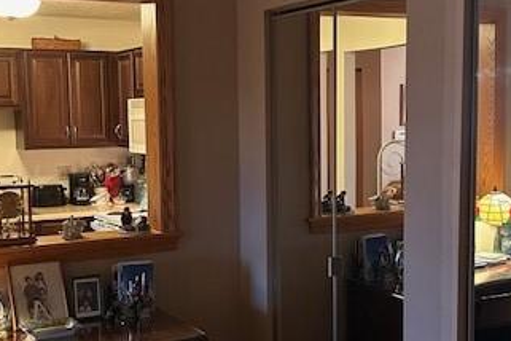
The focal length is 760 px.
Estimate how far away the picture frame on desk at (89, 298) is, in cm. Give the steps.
Opposite edges: (87, 276), (87, 320)
Actual size ≈ 19.4 cm
Apparent size = 320 − 276 = 44 px
Depth = focal length × actual size ÷ apparent size = 760 × 19.4 ÷ 44 = 335.1 cm
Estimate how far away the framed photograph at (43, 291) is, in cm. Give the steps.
Opposite edges: (33, 264), (42, 328)
Actual size ≈ 27.3 cm
Apparent size = √((42 − 33)² + (328 − 264)²) = 65 px
Depth = focal length × actual size ÷ apparent size = 760 × 27.3 ÷ 65 = 319.2 cm
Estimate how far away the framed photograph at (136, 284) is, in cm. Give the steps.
Opposite edges: (130, 261), (130, 302)
Actual size ≈ 18.4 cm
Apparent size = 302 − 261 = 41 px
Depth = focal length × actual size ÷ apparent size = 760 × 18.4 ÷ 41 = 341.1 cm
